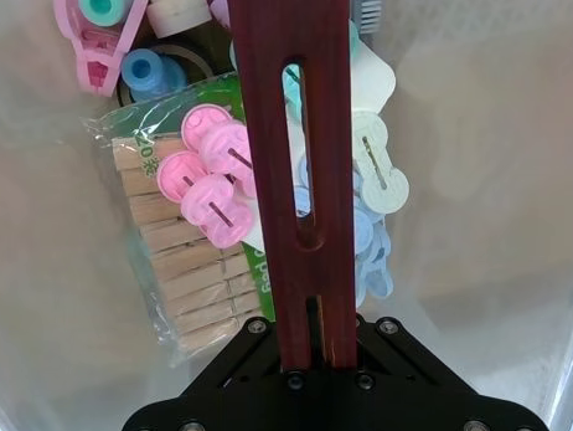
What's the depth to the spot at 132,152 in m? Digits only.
0.223
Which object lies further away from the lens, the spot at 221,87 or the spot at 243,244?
spot at 243,244
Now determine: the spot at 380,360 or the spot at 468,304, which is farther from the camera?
spot at 468,304
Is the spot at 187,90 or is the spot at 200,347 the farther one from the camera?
spot at 200,347
